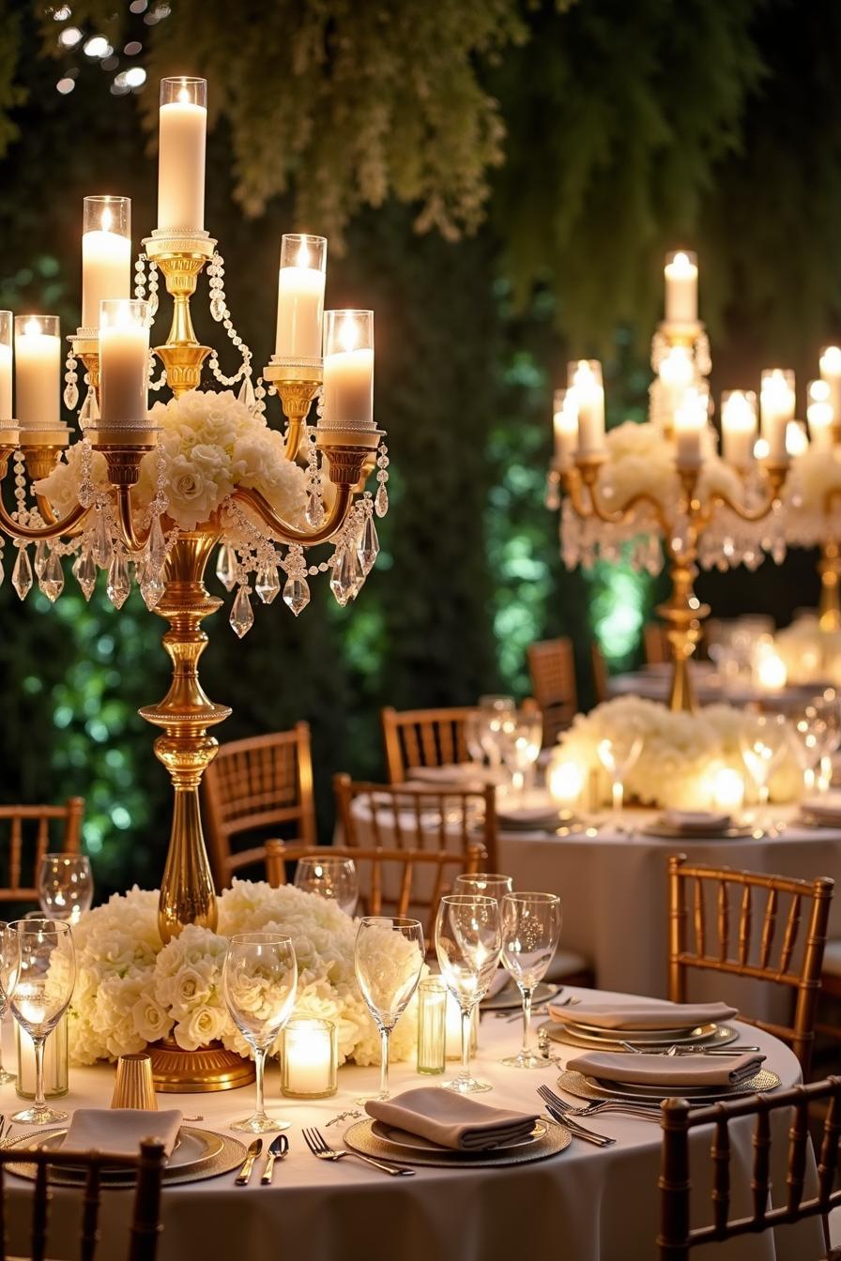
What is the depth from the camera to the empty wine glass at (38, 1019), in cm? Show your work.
Opposite edges: (46, 918), (33, 1124)
Physical span across the line of sight ≈ 26.4 cm
Apparent span = √((46 − 33)² + (1124 − 918)²) = 206 px
Focal length ≈ 1700 px
Distance = focal length × physical span / apparent span = 1700 × 26.4 / 206 = 217.9 cm
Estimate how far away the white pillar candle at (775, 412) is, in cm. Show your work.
Opposite edges: (777, 368), (777, 466)
Physical span across the line of sight ≈ 27.7 cm
Apparent span = 466 − 368 = 98 px
Distance = focal length × physical span / apparent span = 1700 × 27.7 / 98 = 480.5 cm
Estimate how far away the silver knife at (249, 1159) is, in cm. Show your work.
Opposite edges: (260, 1138), (239, 1186)
Physical span across the line of sight ≈ 6.4 cm
Apparent span = √((260 − 239)² + (1186 − 1138)²) = 52 px
Distance = focal length × physical span / apparent span = 1700 × 6.4 / 52 = 209.2 cm
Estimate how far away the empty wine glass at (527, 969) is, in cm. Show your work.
Opposite edges: (530, 893), (530, 1068)
Physical span across the line of sight ≈ 24.7 cm
Apparent span = 1068 − 893 = 175 px
Distance = focal length × physical span / apparent span = 1700 × 24.7 / 175 = 239.9 cm
